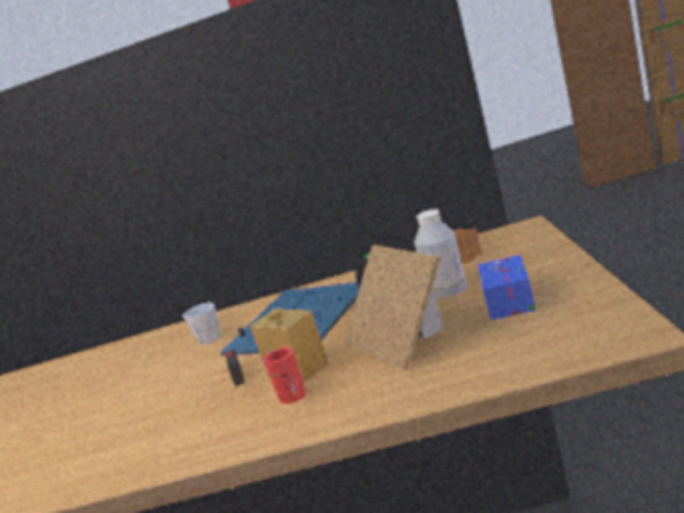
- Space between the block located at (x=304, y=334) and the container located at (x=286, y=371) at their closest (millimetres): 15 mm
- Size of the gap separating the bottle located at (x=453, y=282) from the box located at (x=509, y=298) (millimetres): 42 mm
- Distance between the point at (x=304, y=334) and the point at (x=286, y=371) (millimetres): 74 mm
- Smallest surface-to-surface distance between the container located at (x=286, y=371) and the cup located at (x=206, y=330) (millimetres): 273 mm
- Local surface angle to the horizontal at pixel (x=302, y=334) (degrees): 90 degrees
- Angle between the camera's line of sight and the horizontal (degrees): 17 degrees
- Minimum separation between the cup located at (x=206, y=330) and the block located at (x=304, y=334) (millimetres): 195 mm
